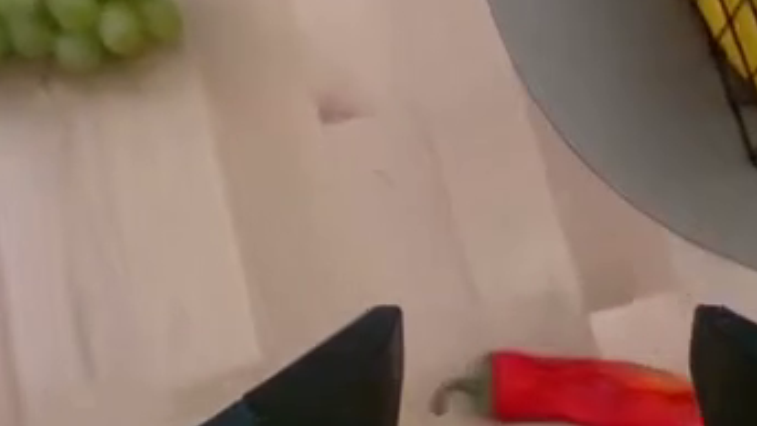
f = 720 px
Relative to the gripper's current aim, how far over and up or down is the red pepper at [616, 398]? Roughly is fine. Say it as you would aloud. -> right by forty-two millimetres and down by one hundred seventeen millimetres
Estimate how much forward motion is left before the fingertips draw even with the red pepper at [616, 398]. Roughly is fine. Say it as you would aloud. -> one hundred fifty-three millimetres
